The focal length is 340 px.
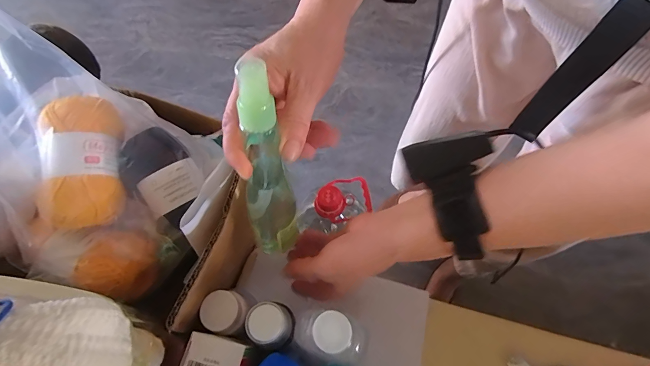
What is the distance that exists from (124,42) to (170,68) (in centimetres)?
33.8

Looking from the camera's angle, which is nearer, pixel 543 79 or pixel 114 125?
pixel 114 125

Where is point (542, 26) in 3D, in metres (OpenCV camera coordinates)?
(0.233, -0.168, 0.364)

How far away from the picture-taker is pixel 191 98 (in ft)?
4.037

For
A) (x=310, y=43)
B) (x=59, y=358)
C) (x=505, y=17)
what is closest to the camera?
(x=59, y=358)

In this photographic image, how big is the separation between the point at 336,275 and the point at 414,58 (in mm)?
1123

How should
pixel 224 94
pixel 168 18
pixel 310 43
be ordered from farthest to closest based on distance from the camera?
pixel 168 18
pixel 224 94
pixel 310 43

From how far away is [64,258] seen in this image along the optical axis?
32.6 cm

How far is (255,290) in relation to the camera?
0.403m

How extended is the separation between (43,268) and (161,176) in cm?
13.6

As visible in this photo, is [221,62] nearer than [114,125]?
No

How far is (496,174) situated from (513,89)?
28.3 centimetres

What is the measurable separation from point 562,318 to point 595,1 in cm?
78.1

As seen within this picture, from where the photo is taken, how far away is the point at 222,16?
155.3cm

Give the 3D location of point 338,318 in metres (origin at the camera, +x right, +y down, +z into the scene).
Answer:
(0.010, 0.103, 0.258)

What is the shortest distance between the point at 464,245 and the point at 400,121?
38.26 inches

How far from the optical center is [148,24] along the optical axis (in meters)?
1.558

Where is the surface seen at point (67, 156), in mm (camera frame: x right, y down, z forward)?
(-227, -24, 300)

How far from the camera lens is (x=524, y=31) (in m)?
0.410

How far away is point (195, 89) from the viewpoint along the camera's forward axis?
1257 mm

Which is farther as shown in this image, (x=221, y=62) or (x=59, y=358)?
(x=221, y=62)

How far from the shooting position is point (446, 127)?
1.768ft

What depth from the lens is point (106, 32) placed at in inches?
59.41
